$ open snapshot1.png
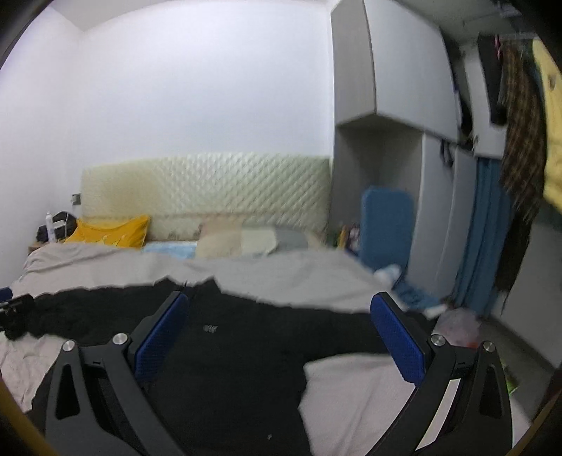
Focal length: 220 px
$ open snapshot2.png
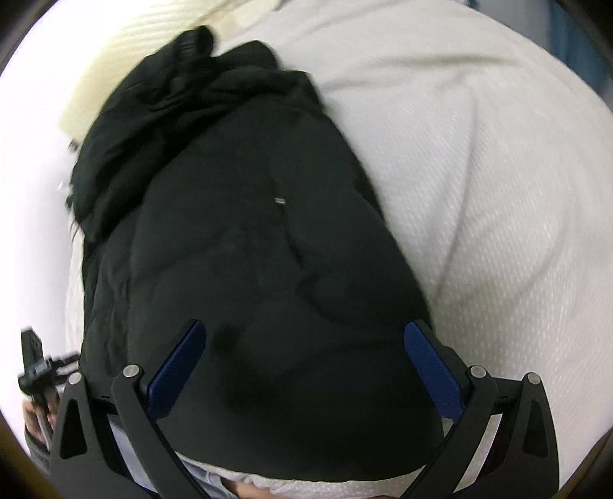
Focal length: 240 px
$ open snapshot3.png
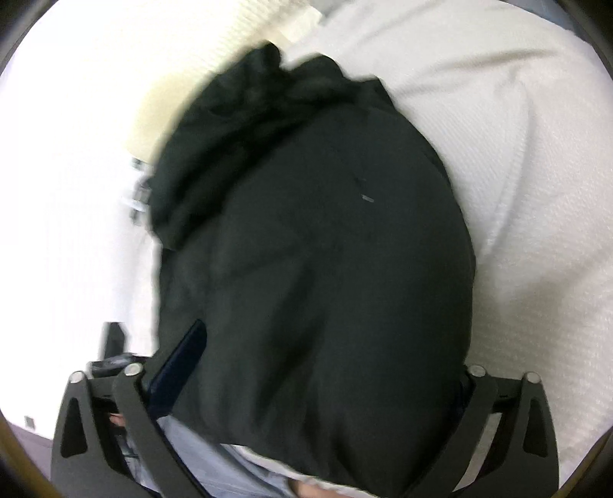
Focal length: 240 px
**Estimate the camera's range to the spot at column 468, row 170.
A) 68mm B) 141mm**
B

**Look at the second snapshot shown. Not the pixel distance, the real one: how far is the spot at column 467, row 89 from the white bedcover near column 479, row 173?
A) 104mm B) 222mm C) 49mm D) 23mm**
A

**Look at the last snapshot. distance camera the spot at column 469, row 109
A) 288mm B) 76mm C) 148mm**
C

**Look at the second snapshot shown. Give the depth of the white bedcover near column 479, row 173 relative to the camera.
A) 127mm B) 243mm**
A

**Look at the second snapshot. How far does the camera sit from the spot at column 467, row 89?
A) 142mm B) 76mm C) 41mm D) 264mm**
A

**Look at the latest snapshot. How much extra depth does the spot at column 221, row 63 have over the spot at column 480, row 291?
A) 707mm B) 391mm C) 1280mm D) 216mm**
A

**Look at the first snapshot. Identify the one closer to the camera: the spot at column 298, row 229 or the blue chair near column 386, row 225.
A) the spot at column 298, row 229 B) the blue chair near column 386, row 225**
B

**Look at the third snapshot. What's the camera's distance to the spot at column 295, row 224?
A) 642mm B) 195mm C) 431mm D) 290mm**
B

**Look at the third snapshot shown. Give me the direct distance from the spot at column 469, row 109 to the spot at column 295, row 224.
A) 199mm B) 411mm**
A

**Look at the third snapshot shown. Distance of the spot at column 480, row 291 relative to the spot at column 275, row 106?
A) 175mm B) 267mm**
B

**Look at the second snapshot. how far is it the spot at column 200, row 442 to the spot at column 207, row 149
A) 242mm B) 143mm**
A

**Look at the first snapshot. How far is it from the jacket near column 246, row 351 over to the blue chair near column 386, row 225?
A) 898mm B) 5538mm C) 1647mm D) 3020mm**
A

